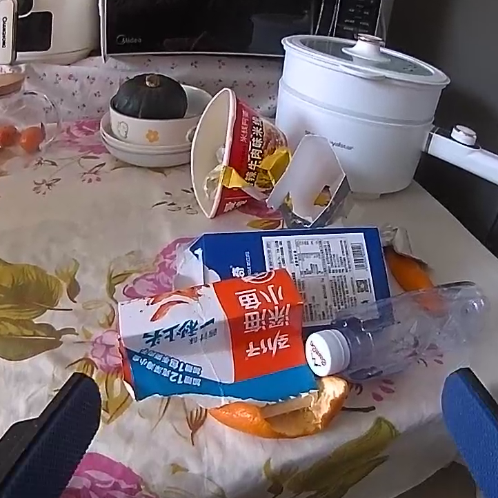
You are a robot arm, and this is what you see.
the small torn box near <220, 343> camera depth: 29 cm
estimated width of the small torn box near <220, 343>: 8 cm
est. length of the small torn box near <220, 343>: 13 cm
